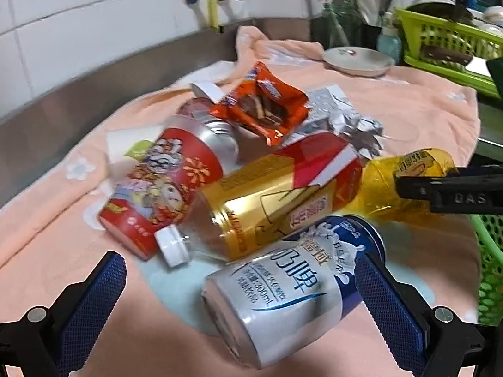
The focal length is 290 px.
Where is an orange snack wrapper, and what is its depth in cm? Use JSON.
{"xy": [261, 107], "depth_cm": 27.9}
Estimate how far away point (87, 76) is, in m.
0.360
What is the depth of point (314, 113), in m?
0.311
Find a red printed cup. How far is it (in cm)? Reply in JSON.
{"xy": [164, 185], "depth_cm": 22.1}
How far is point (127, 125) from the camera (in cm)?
41.0
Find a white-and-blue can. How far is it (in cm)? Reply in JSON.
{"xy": [289, 291], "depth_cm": 13.4}
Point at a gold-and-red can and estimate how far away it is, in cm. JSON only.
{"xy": [284, 194], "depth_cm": 20.7}
